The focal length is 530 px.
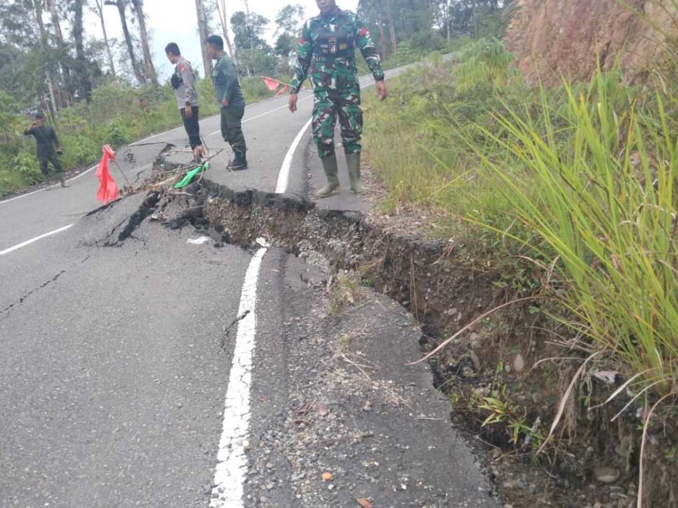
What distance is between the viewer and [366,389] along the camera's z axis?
3.12 metres

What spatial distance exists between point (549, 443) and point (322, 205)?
12.0ft

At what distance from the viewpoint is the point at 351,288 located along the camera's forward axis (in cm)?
424

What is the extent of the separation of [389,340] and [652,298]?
1.88 meters

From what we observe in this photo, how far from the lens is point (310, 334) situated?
3865 millimetres

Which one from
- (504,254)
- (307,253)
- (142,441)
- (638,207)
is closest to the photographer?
(638,207)

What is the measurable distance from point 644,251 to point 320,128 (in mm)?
4185

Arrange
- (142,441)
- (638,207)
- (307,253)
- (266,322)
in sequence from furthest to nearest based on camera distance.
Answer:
(307,253) > (266,322) > (142,441) > (638,207)

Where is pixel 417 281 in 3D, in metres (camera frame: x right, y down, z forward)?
(0.60, 0.21, 4.08)

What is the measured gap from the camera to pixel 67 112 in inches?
837

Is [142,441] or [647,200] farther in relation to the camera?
[142,441]

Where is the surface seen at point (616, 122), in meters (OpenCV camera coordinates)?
(1.20, -0.57, 2.34)

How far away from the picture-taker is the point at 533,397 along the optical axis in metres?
2.86

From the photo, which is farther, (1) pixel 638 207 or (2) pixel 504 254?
(2) pixel 504 254

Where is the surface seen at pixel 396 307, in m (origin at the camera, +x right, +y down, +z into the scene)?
(0.44, 0.41, 4.09)

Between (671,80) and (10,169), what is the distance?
15.3 metres

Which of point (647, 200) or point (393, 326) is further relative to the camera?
point (393, 326)

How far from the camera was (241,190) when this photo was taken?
22.2ft

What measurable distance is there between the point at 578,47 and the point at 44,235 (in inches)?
300

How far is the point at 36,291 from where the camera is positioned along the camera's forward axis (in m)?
4.96

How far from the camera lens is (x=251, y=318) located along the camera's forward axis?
4.10m

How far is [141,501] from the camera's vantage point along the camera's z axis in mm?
2379

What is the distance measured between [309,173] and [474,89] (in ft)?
8.31
